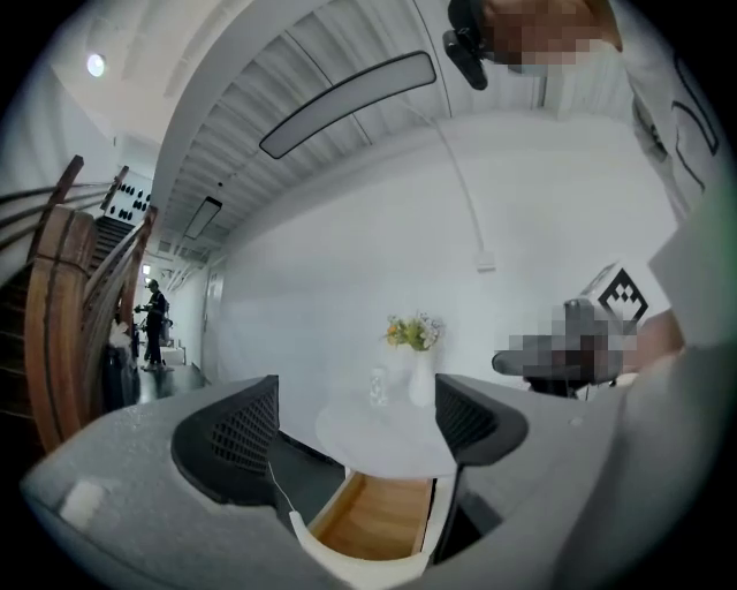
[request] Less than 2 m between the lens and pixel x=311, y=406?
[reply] Yes
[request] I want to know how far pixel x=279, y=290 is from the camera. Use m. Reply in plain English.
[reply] In camera coordinates, pixel x=279, y=290 has a depth of 1.463 m.
